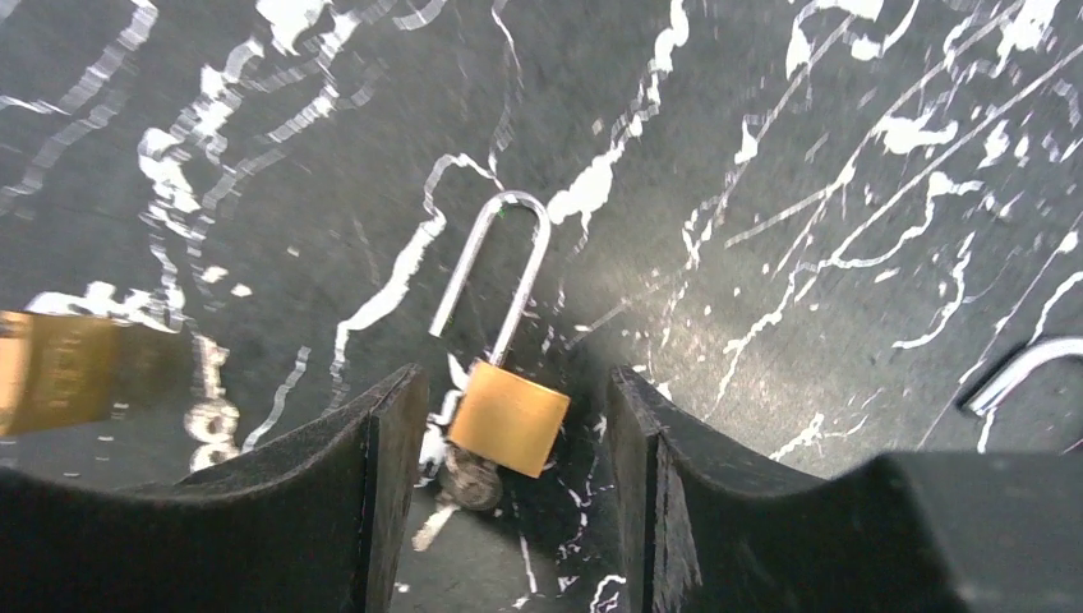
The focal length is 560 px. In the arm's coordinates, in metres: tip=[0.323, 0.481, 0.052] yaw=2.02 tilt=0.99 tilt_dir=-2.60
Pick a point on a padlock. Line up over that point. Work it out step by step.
Padlock: pixel (506, 427)
Going straight down, the gripper lands at: (521, 377)
Gap right in the picture ~ -0.005 m
Gap up in the picture ~ -0.014 m
Picture right, in the arm's axes = (cos(yaw), sin(yaw)) = (cos(2.02), sin(2.02)) = (-0.434, 0.901)
Picture up, in the arm's axes = (-sin(yaw), cos(yaw)) = (-0.901, -0.434)
Move = gap right * picture right + gap up * picture up = -0.005 * (-0.434, 0.901) + (-0.014) * (-0.901, -0.434) = (0.015, 0.002) m
Goal = tip + move = (0.323, 0.481) + (0.015, 0.002) = (0.338, 0.483) m
Distance to move = sqrt(0.015**2 + 0.002**2) = 0.015 m
Lined up before the move (within 0.02 m)? 0.015 < 0.02, so yes
